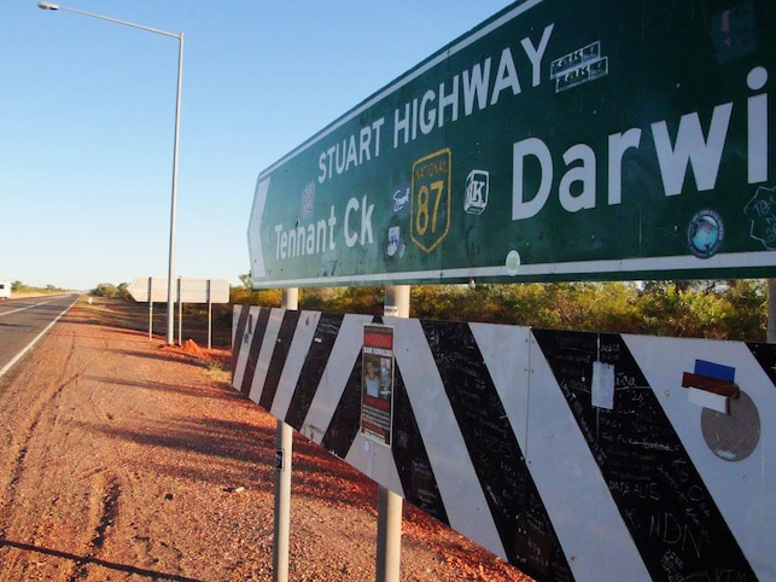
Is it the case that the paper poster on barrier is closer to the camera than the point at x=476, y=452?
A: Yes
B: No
B
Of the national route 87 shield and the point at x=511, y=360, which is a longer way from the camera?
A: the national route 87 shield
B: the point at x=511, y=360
A
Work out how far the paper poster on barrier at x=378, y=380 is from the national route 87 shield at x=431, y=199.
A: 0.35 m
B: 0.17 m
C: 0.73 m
C
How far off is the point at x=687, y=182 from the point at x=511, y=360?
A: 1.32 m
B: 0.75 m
B
